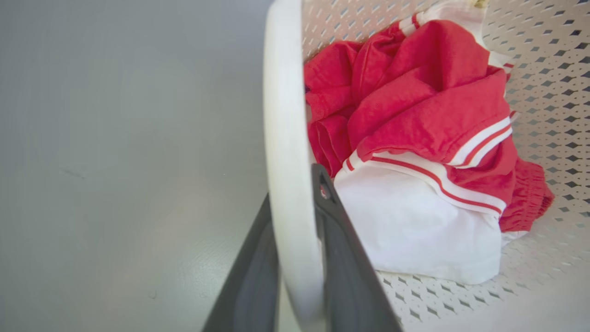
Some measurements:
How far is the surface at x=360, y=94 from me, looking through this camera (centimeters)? 16.7
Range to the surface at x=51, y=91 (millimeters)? 165
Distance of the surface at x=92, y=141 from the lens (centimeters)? 17.4
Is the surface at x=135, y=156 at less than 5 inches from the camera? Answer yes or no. No
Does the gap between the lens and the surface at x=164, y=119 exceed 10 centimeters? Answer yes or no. Yes
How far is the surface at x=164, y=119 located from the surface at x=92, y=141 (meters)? 0.058
